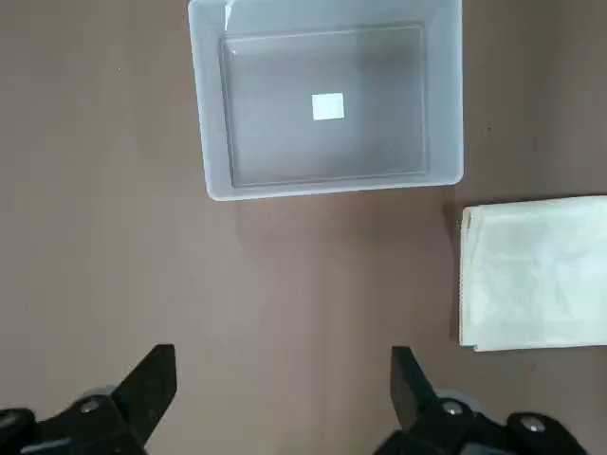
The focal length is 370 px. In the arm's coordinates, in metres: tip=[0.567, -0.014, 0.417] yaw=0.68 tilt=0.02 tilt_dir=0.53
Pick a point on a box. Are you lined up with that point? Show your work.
Box: at (213, 124)
Where the gripper would land: (299, 230)
Gap right in the picture: about -0.113 m
Gap up in the picture: about 0.150 m
Picture right, in the arm's axes = (cos(yaw), sin(yaw)) = (cos(0.68), sin(0.68)) = (0.778, 0.629)
Picture up, in the arm's axes = (-sin(yaw), cos(yaw)) = (-0.629, 0.778)
Move = gap right * picture right + gap up * picture up = -0.113 * (0.778, 0.629) + 0.150 * (-0.629, 0.778) = (-0.182, 0.046) m
Goal = tip + move = (0.567, -0.014) + (-0.182, 0.046) = (0.385, 0.032) m
Length of the move = sqrt((-0.182)^2 + 0.046^2) = 0.188 m
Lined up (within 0.02 m)? 0.188 >= 0.02, so no
